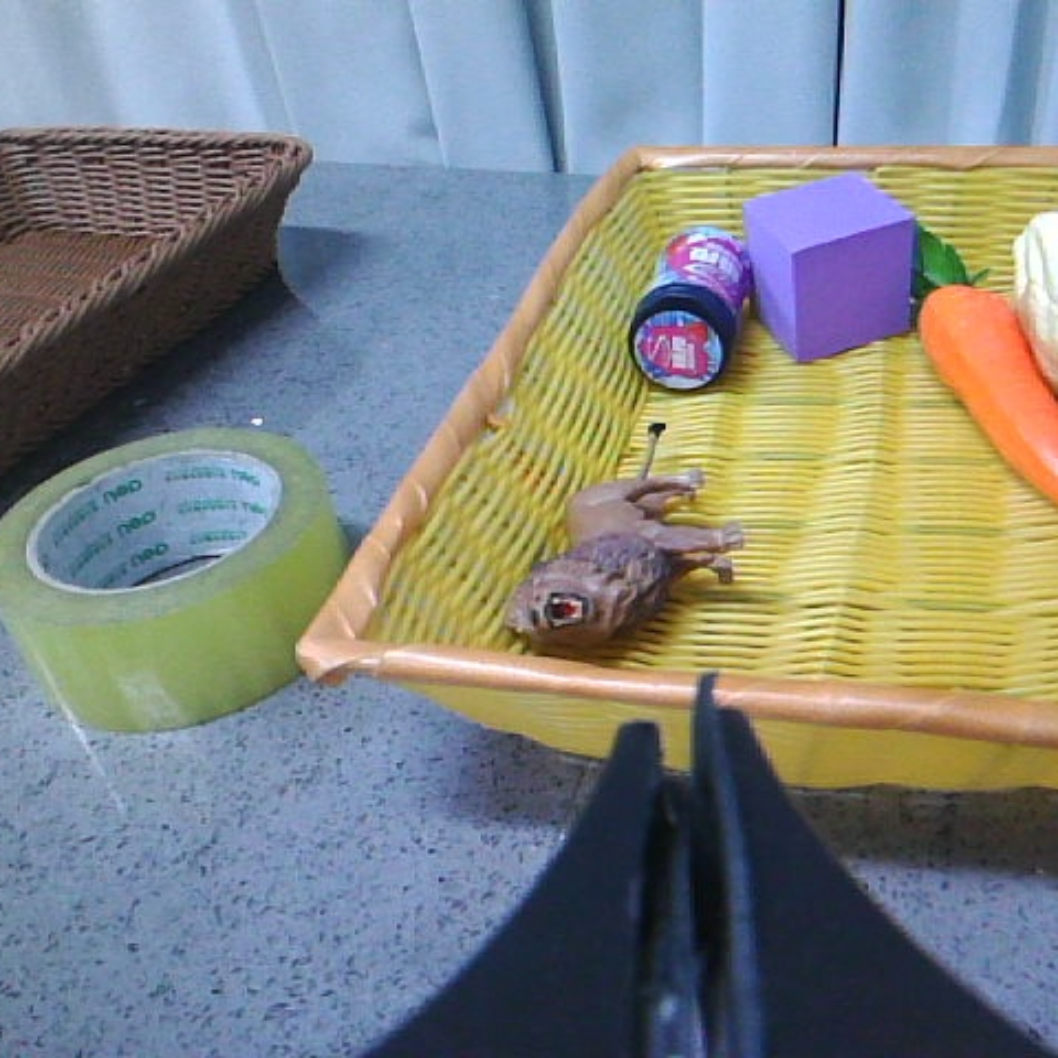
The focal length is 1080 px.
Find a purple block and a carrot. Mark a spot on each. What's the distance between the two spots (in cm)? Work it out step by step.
Purple block: pixel (832, 243), depth ≈ 47.5 cm
Carrot: pixel (973, 340), depth ≈ 45.3 cm
Offset across the image ≈ 7.2 cm
Depth offset = 47.5 - 45.3 = 2.2 cm
Total distance = sqrt(offset across the image^2 + depth offset^2) = sqrt(7.2^2 + 2.2^2) = 7.5 cm
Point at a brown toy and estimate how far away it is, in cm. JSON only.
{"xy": [591, 594], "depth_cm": 33.6}
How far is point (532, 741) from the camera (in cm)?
34.7
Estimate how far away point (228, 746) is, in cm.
35.3
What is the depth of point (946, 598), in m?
0.375
